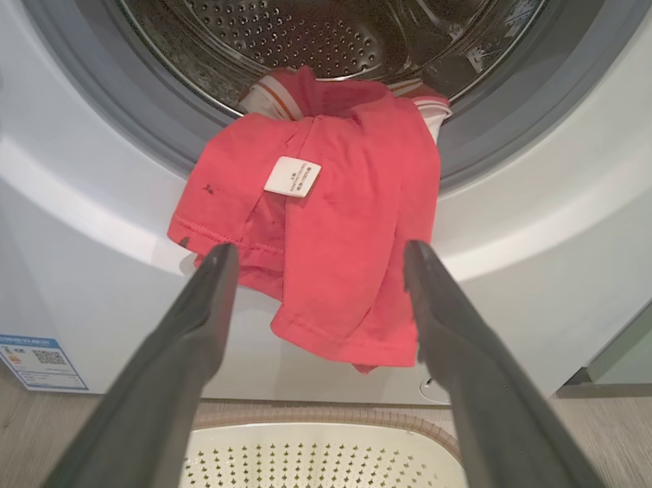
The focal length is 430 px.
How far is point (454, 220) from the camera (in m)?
0.32
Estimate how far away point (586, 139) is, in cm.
27.2
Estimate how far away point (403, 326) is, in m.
0.32
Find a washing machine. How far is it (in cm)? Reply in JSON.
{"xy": [604, 190], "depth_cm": 28.9}
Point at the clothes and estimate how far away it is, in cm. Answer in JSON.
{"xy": [353, 199], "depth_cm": 27.5}
